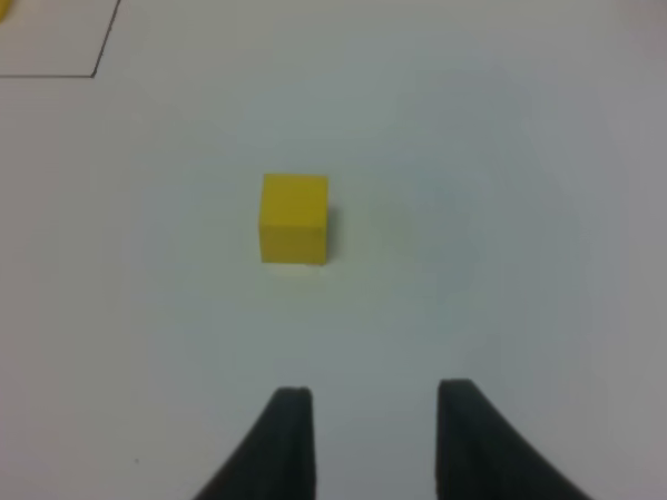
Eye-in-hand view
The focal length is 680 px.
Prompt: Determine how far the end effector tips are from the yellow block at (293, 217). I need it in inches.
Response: 11.0 in

